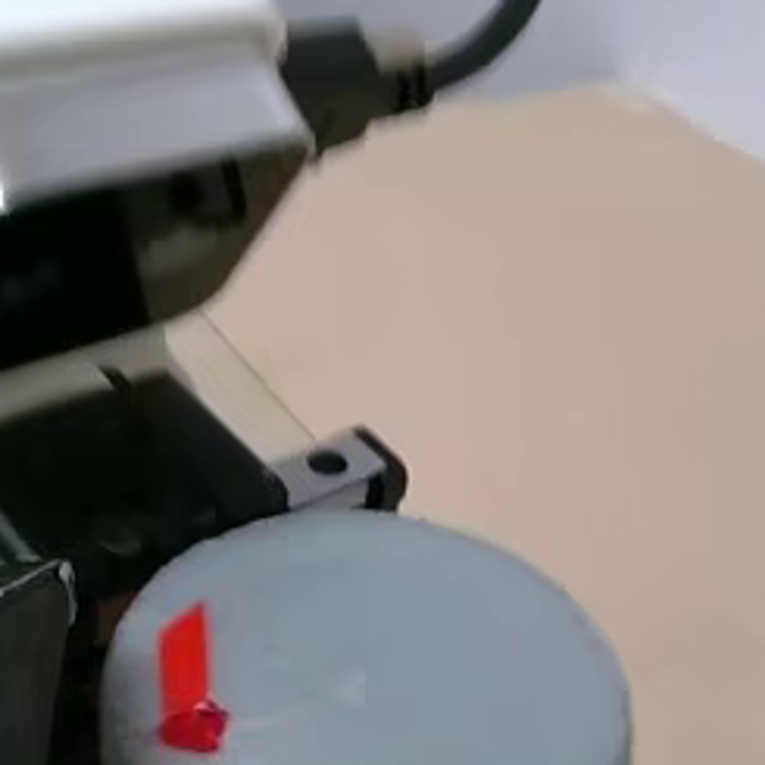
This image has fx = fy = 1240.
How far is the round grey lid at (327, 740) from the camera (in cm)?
10.6
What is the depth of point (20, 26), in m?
0.112
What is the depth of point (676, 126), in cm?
83.2
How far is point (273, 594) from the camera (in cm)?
11.7
